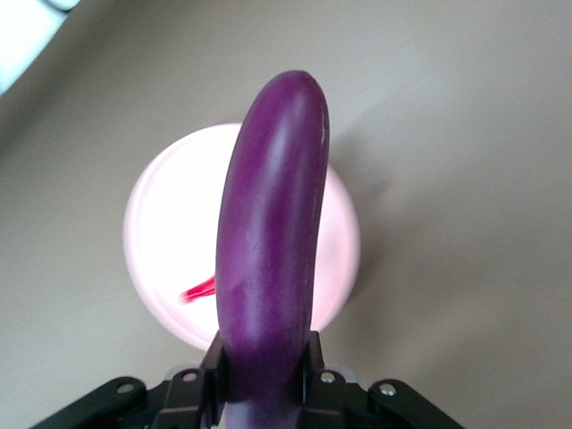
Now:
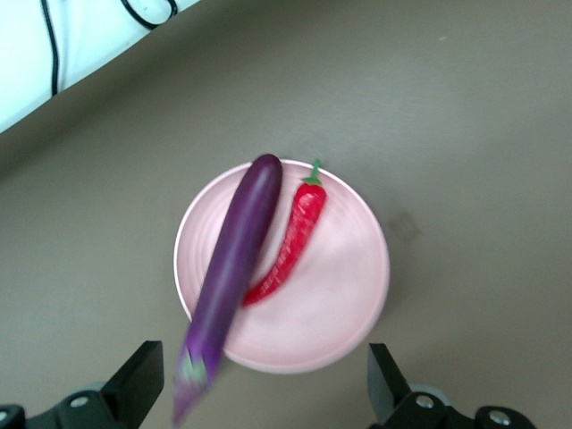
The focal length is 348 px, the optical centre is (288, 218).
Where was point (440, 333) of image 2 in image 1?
[429, 291]
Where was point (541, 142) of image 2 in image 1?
[513, 49]
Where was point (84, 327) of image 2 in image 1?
[68, 334]
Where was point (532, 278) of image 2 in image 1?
[527, 212]
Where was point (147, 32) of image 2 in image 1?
[66, 16]
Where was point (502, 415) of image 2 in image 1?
on the gripper
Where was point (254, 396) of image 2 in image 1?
hidden
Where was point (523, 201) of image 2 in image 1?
[502, 124]
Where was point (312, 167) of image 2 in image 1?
hidden
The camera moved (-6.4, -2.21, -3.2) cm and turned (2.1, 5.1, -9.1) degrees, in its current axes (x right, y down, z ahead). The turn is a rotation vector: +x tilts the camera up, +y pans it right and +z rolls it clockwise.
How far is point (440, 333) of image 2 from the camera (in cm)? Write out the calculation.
Same point in image 1: (429, 291)
Lens distortion: small
With the camera's turn undone = (429, 291) rotated by (-2.1, -5.1, 9.1) degrees = (381, 321)
Disparity in x = 381 - 440 = -59 px
Pixels from centre = 381 - 288 = 93 px
Depth = (focal length * move right - pixels from centre * move ahead) / disparity = (348 * (-6.4) - 93 * (-3.2)) / (-59) = (-2227.2 - (-297.6)) / (-59) = -1929.6 / (-59) = 32.7 cm
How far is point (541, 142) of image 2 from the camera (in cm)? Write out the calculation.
Same point in image 1: (513, 49)
Lens distortion: small
With the camera's turn undone = (513, 49) rotated by (-2.1, -5.1, 9.1) degrees = (489, 105)
Disparity in x = 489 - 541 = -52 px
Pixels from centre = 489 - 288 = 201 px
Depth = (focal length * move right - pixels from centre * move ahead) / disparity = (348 * (-6.4) - 201 * (-3.2)) / (-52) = (-2227.2 - (-643.2)) / (-52) = -1584 / (-52) = 30.5 cm
